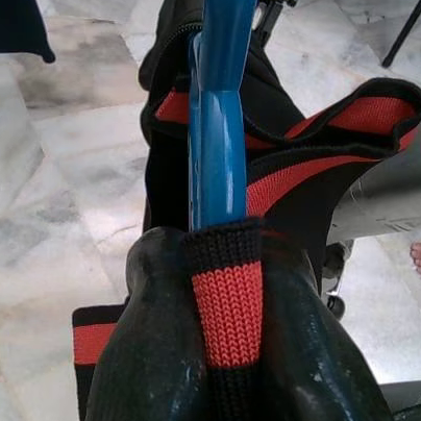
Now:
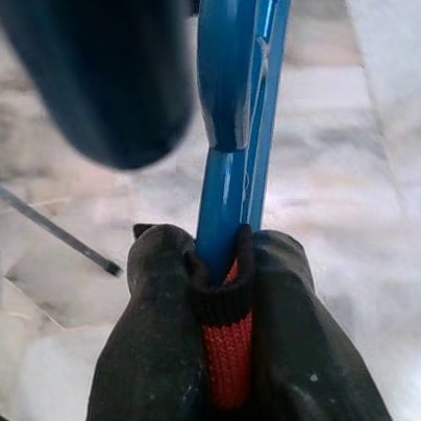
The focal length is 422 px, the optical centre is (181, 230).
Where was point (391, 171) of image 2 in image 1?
hidden
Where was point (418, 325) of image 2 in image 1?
hidden
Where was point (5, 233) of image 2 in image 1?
out of view
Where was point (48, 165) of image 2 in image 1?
out of view
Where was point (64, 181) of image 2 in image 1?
out of view
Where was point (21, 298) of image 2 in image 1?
out of view
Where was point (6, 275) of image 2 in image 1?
out of view
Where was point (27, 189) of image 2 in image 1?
out of view
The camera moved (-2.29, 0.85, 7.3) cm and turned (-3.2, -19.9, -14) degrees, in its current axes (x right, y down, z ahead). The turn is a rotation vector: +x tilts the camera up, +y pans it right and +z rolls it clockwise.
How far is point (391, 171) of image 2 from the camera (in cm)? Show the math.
Same point in image 1: hidden, so can't triangulate
Depth ≈ 86.5 cm
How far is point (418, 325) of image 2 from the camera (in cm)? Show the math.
Same point in image 1: hidden, so can't triangulate
Depth ≈ 75.3 cm
